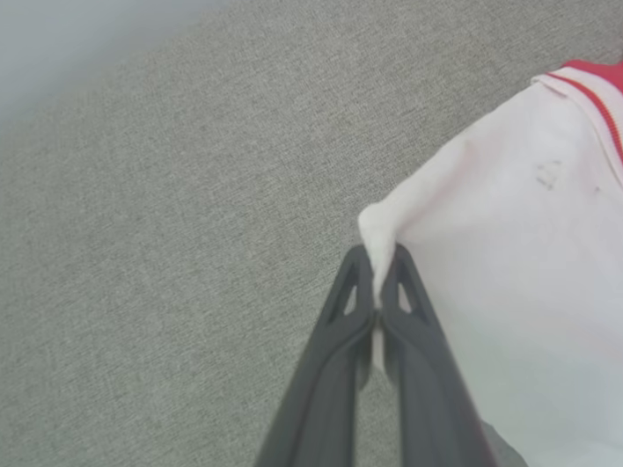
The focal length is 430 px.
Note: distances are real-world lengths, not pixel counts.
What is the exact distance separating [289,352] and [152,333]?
71 mm

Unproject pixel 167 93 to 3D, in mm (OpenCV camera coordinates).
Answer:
(-85, -84, 275)

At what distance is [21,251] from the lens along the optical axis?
273 millimetres

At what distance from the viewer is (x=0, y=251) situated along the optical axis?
10.98 inches

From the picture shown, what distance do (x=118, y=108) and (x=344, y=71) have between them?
14.4 cm

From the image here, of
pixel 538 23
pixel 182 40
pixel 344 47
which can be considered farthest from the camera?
pixel 182 40

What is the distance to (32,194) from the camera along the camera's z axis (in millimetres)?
285

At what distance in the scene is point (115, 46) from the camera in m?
0.448

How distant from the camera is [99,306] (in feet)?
0.792

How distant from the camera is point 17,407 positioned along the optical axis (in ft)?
0.798

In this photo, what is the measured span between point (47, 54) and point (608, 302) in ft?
1.625

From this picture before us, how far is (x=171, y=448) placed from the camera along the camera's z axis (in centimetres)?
20.7

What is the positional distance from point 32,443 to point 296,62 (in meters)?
0.238

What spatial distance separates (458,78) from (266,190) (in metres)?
0.114

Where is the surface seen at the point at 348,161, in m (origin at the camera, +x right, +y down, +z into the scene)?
(0.018, -0.036, 0.217)

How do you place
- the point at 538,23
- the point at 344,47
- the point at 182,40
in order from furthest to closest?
1. the point at 182,40
2. the point at 344,47
3. the point at 538,23

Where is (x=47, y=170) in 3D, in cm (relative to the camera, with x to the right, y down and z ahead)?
(-15.7, -3.8, 28.8)

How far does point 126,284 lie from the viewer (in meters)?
0.240

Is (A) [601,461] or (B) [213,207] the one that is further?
(B) [213,207]

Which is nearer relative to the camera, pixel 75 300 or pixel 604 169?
pixel 604 169

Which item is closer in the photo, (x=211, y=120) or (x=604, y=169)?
(x=604, y=169)

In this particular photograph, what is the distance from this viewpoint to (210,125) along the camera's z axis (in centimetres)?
25.5

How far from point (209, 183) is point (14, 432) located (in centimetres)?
15.8
